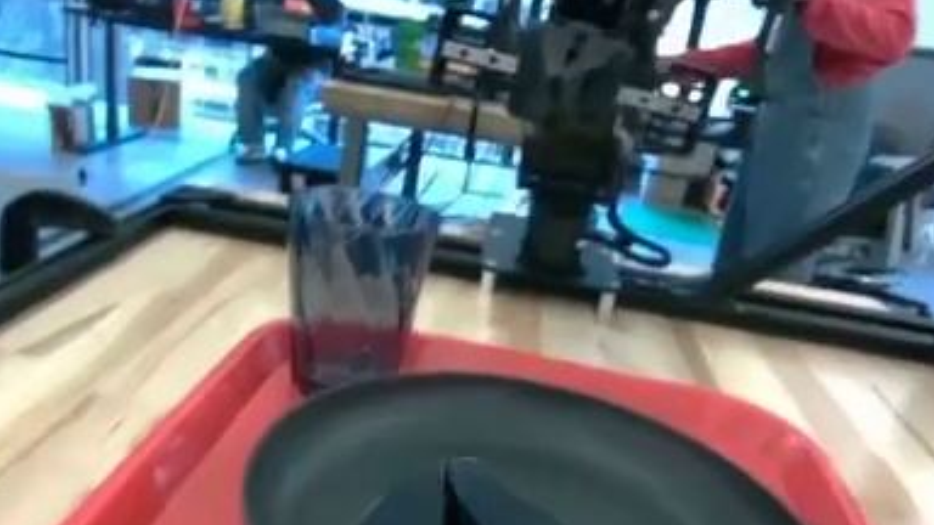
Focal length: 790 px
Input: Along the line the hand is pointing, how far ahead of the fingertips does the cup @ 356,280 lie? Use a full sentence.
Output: Counting only the direction the gripper points, the cup @ 356,280 is ahead of the jaw tips by 0.335 m.
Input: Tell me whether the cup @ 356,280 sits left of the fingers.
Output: Yes.
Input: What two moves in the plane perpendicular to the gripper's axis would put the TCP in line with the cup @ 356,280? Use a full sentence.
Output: In gripper coordinates, pointing the fingers straight at the cup @ 356,280 calls for a shift of 0.018 m left and 0.055 m down.
